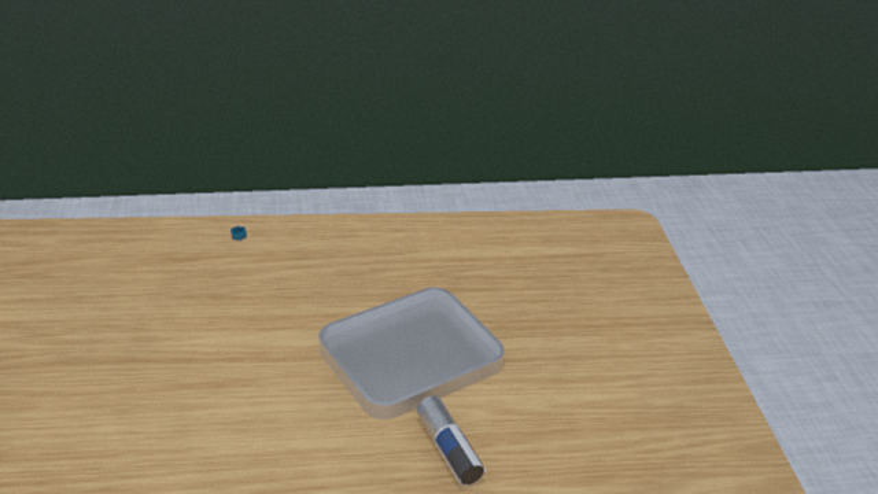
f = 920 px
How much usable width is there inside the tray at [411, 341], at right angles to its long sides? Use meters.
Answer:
0.07
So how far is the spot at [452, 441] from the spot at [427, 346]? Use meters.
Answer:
0.08
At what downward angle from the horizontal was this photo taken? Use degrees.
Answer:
36
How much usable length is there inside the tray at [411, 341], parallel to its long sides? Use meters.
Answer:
0.08
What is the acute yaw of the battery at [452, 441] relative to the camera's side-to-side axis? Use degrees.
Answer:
64
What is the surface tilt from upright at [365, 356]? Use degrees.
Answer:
90
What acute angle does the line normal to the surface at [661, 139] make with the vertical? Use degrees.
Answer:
90
